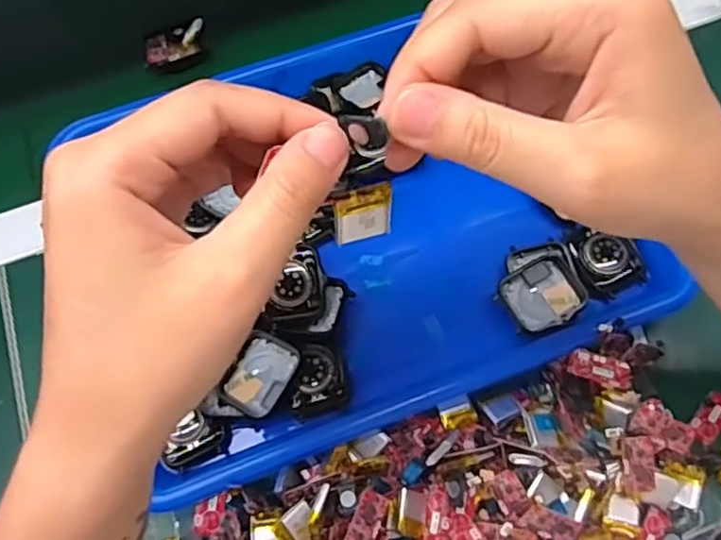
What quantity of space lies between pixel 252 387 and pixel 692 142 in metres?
0.25

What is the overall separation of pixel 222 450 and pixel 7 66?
54.74 inches

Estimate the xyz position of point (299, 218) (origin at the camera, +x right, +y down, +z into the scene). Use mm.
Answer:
(-17, -14, 179)

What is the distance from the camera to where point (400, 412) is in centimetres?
36.4

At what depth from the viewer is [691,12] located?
0.47 meters

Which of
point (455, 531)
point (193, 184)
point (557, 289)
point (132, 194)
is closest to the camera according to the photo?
point (132, 194)

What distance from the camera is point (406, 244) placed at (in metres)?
0.39

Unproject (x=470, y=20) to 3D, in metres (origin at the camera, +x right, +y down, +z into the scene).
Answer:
(0.029, -0.067, 0.175)

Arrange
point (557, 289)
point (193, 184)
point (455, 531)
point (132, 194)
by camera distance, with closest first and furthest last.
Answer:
1. point (132, 194)
2. point (193, 184)
3. point (455, 531)
4. point (557, 289)

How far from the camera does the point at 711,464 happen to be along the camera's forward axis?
0.33 m

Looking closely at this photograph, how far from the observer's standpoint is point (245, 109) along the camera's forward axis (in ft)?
0.60

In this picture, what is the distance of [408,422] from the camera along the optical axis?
0.34 meters

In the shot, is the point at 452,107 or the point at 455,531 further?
the point at 455,531

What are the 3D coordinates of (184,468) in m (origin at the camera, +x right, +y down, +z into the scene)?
(-0.091, 0.103, 0.340)

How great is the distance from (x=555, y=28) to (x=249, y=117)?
8.6 centimetres

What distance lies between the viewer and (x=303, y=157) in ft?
0.60

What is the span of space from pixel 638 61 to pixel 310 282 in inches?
8.70

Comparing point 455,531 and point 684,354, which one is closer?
point 455,531

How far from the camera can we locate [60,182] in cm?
16.6

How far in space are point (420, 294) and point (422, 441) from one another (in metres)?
0.08

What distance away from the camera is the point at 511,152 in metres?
0.18

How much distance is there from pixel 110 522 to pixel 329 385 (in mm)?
162

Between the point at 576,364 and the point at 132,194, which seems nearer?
the point at 132,194
